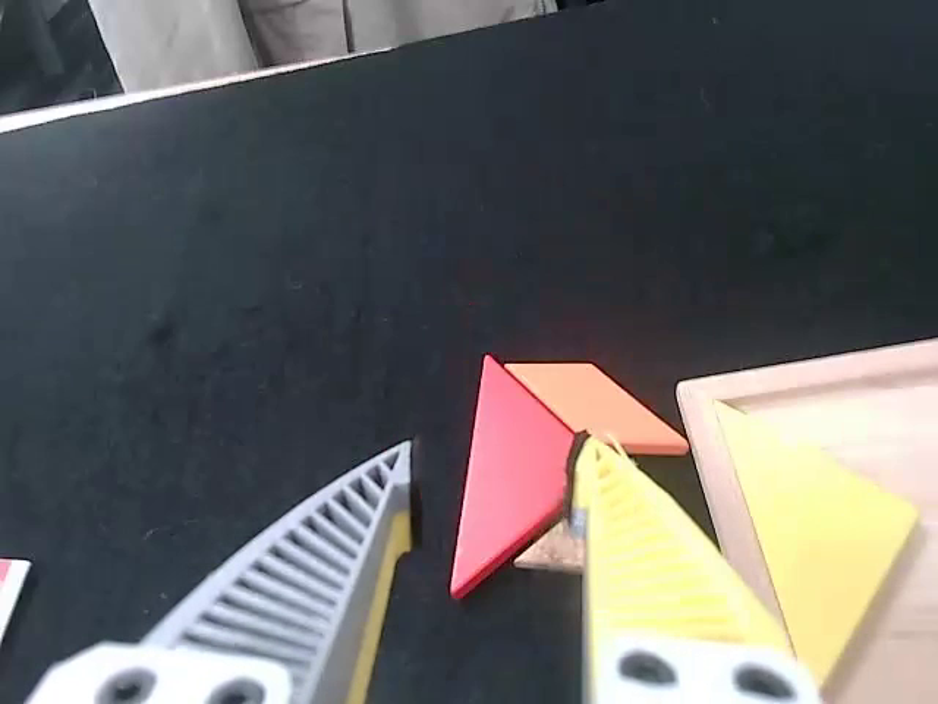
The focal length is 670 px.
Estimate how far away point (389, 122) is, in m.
0.366
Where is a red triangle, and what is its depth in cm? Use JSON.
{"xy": [506, 486], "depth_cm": 22.8}
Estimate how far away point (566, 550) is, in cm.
21.5
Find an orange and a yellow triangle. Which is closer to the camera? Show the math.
Orange: pixel (594, 404), depth ≈ 24.4 cm
Yellow triangle: pixel (814, 530), depth ≈ 20.9 cm
Depths: 20.9 < 24.4
Answer: yellow triangle
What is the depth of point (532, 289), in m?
0.284
